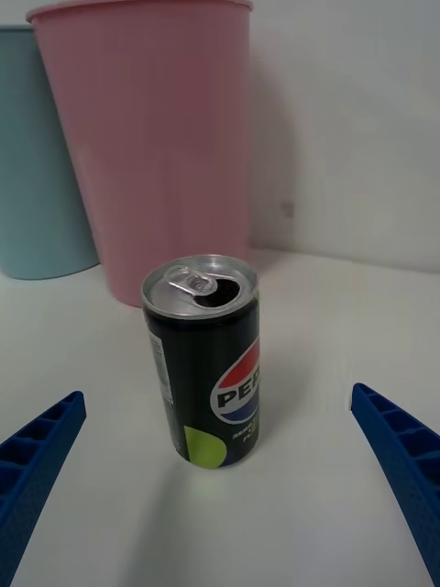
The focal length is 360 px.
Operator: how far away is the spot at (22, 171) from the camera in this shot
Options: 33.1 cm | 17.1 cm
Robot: 33.1 cm
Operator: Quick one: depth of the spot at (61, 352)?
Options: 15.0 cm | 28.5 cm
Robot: 28.5 cm
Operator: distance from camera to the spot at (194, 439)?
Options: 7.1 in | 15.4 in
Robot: 7.1 in
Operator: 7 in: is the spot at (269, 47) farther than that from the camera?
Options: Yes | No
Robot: Yes
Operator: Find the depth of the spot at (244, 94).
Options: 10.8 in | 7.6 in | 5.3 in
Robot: 10.8 in
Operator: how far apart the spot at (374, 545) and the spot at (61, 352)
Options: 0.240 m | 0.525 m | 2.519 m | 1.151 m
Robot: 0.240 m
